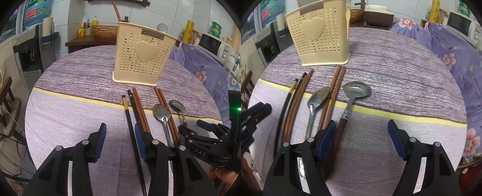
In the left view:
Operator: Give me the depth of the metal spoon at <161, 111>. [centimeters] Reply in plain English.
Robot: Relative to the camera, the metal spoon at <161, 111> sits at a depth of 18.1cm.
Operator: So how far away from us is the spoon bowl at <162, 27> in this picture? [centimeters] Reply in plain English.
Robot: The camera sees the spoon bowl at <162, 27> at a depth of 17.5cm.
Operator: How far do you reckon the cream perforated utensil holder at <143, 55> is from the spot at pixel <60, 111>? [centimeters] Reply in plain English.
Robot: The actual distance between the cream perforated utensil holder at <143, 55> and the spot at pixel <60, 111> is close to 21.4cm.
Operator: depth from camera for the cream perforated utensil holder at <143, 55>
[centimeters] Reply in plain English.
Robot: The depth of the cream perforated utensil holder at <143, 55> is 18.8cm.
Operator: In three-dimensional space, how far apart are the metal spoon at <161, 111> and the wooden-handled spoon at <177, 104>? [centimeters] Reply in plain English.
Robot: Taking depth into account, the metal spoon at <161, 111> and the wooden-handled spoon at <177, 104> are 7.0cm apart.
Operator: Which is closest to the camera between the spot at pixel <147, 142> and the spot at pixel <96, 36>? Reply in plain English.
Robot: The nearer to the camera, of the spot at pixel <147, 142> and the spot at pixel <96, 36>, is the spot at pixel <147, 142>.
